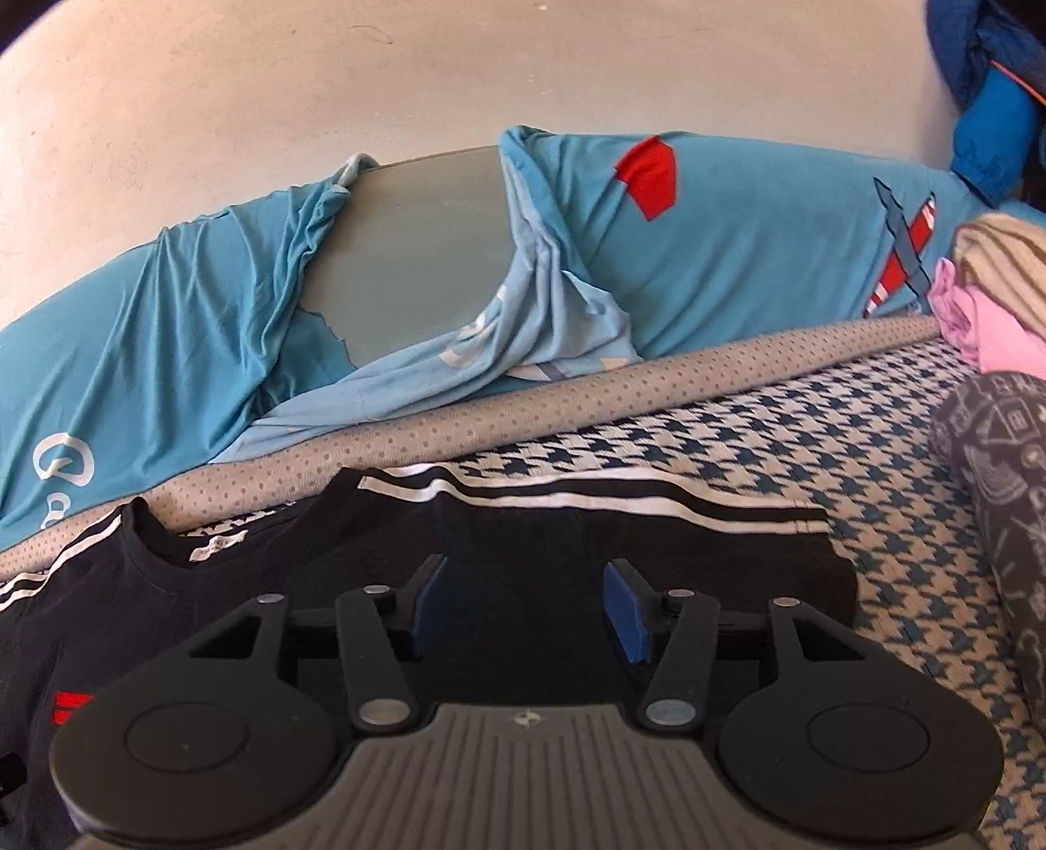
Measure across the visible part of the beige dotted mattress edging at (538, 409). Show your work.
Actual span: about 3.0 cm
Endpoints: (533, 388), (545, 436)
Apparent span = sqrt((545 - 533)^2 + (436 - 388)^2) = 49 px
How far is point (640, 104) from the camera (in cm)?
32.3
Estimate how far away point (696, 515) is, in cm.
22.0
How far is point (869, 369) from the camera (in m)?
0.32
